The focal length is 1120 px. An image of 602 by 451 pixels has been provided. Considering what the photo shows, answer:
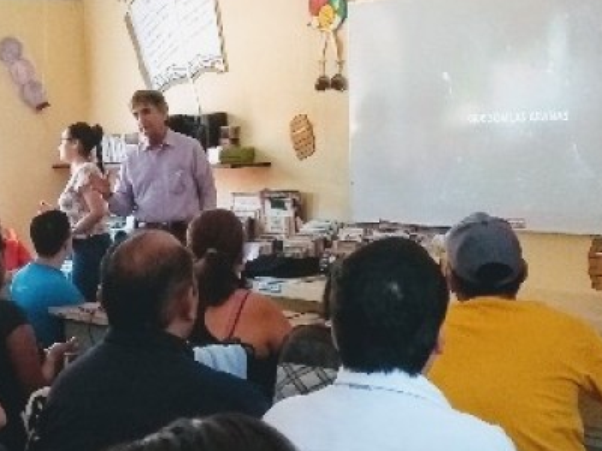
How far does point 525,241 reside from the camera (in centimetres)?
477

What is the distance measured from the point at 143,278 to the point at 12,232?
5.27m

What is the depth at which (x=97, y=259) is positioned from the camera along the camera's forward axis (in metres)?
5.75

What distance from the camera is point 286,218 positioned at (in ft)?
19.5

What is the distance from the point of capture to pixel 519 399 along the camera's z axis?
6.95ft

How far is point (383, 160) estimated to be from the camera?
5.39 metres

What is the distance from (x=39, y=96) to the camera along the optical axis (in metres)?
7.50

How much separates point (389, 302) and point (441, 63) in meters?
3.52

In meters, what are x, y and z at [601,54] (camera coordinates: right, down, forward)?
(1.16, -0.66, 4.44)

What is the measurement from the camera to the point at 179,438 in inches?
34.2

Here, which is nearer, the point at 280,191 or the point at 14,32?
the point at 280,191

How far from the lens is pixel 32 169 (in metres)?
7.54

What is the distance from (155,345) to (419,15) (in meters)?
3.34

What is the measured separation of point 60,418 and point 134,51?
17.7ft

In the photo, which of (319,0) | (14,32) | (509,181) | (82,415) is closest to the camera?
(82,415)

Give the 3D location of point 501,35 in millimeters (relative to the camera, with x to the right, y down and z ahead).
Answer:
(845, -803, 4790)

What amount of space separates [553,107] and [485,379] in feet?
8.82

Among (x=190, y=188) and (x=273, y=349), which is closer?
(x=273, y=349)

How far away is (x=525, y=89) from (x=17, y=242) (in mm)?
3230

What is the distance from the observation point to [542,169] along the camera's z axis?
4.67 meters

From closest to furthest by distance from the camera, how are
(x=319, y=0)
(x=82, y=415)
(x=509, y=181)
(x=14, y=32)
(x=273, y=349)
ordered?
1. (x=82, y=415)
2. (x=273, y=349)
3. (x=509, y=181)
4. (x=319, y=0)
5. (x=14, y=32)

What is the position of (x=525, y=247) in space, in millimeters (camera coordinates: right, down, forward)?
(946, 92, 4786)

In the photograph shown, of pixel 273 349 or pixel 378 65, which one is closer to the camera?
pixel 273 349
